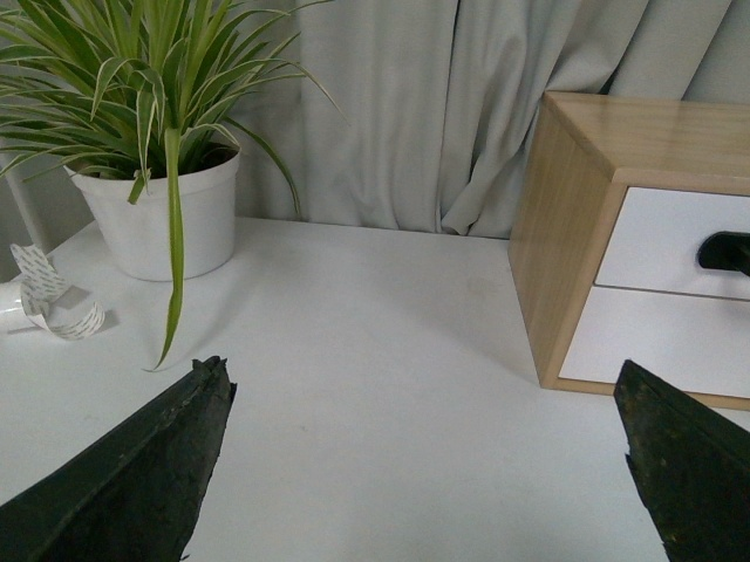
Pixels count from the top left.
Distance of the handle near [727, 252] from the gripper fingertips (centimeters)?

32.0 cm away.

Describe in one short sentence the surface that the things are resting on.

They are resting on a smooth white tabletop.

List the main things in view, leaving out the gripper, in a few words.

Potted plant, curled paper tape, wooden drawer unit, grey curtain

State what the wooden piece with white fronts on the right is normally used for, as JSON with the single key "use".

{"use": "storing small items"}

